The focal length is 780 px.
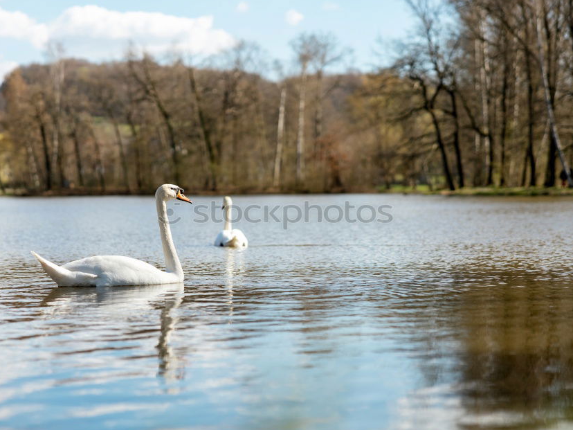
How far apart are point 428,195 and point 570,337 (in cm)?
5193

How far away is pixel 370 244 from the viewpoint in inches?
751

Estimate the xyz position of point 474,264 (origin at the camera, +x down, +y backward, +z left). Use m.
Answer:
(0.91, -14.46, -3.49)

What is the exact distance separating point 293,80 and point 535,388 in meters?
66.8

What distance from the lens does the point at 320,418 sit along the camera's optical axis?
5.09 meters

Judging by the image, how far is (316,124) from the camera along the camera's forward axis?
254 ft

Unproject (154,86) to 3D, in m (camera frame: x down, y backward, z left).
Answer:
(-11.40, -68.91, 11.74)

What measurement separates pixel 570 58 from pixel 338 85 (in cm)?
2596

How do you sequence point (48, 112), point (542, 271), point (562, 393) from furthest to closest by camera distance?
point (48, 112) > point (542, 271) > point (562, 393)

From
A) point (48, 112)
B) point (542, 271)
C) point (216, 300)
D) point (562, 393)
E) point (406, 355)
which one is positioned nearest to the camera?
point (562, 393)

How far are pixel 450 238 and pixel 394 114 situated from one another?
4354 centimetres

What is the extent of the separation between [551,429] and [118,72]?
227ft

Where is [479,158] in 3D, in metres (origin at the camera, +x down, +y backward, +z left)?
(-4.45, -61.04, -15.17)

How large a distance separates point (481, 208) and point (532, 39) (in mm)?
18509

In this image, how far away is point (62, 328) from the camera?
829cm

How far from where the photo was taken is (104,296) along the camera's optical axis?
1069cm

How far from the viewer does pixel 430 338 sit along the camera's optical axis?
301 inches

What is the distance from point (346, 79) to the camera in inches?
2868

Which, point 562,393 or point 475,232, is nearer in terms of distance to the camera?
point 562,393

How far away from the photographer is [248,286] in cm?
1171

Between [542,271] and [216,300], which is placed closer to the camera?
[216,300]

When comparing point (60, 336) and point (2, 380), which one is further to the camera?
point (60, 336)

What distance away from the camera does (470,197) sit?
167ft
